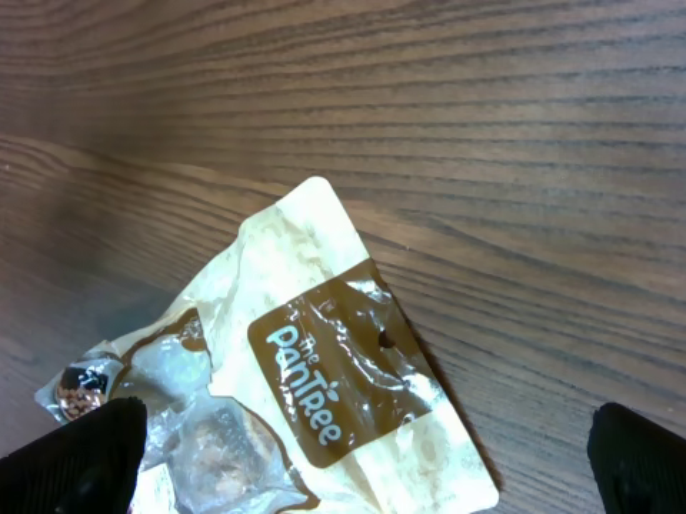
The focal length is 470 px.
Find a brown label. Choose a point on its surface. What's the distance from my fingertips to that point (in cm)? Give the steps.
Where the fingertips would meet: pixel (369, 425), depth: about 9.5 cm
Brown label: pixel (332, 379), depth: about 20.5 cm
Ahead = object depth - fingertip depth = 20.5 - 9.5 = 11.0 cm
Right of the fingertips: about -1.7 cm
Down from the fingertips: about 2.0 cm
Straight-line distance = sqrt(ahead^2 + right^2 + down^2) = sqrt(11.0^2 + (-1.7)^2 + 2.0^2) = 11.3 cm
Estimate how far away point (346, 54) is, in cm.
18.9
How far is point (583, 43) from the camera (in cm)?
14.9
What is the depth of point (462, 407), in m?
0.190
